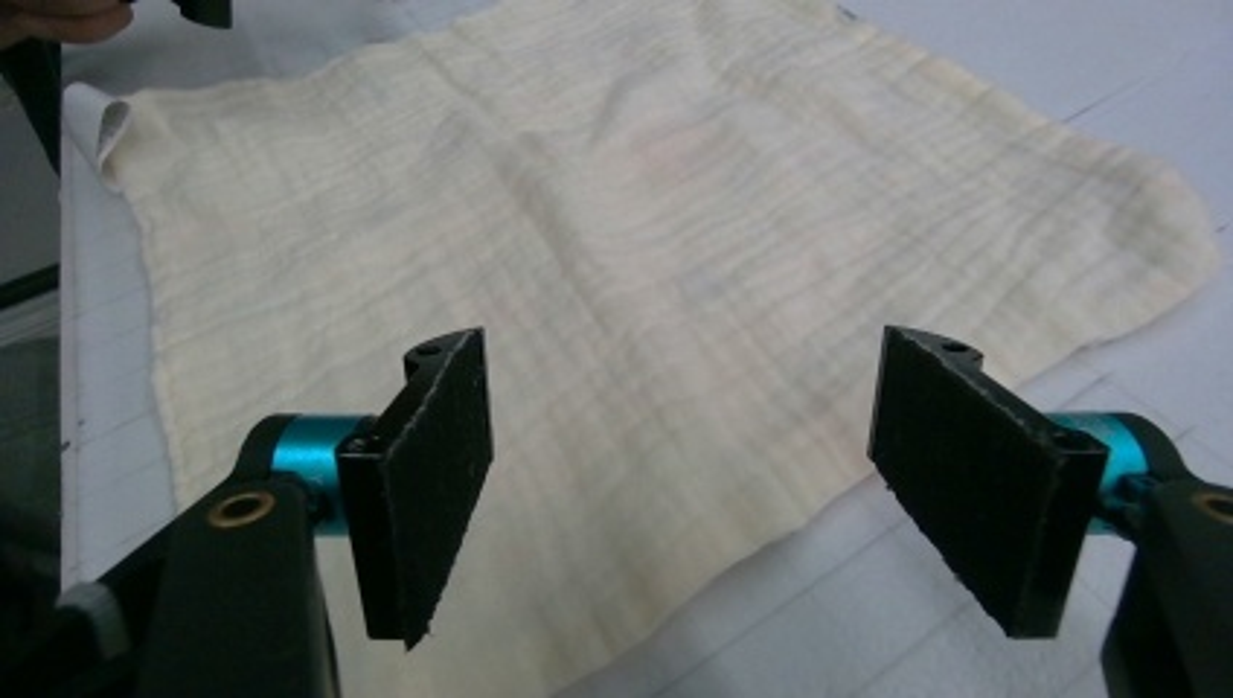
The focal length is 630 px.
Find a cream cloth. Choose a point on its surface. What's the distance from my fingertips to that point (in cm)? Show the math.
Where the fingertips would meet: pixel (665, 385), depth ≈ 11.2 cm
Cream cloth: pixel (681, 184), depth ≈ 21.7 cm
Forward = object depth - fingertip depth = 21.7 - 11.2 = 10.5 cm
Right of the fingertips ≈ 1.4 cm
Down from the fingertips ≈ -6.3 cm
Total distance = sqrt(forward^2 + right^2 + down^2) = sqrt(10.5^2 + 1.4^2 + (-6.3)^2) = 12.3 cm
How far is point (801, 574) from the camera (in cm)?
13.4
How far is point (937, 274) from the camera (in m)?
0.181
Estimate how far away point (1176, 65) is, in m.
0.231
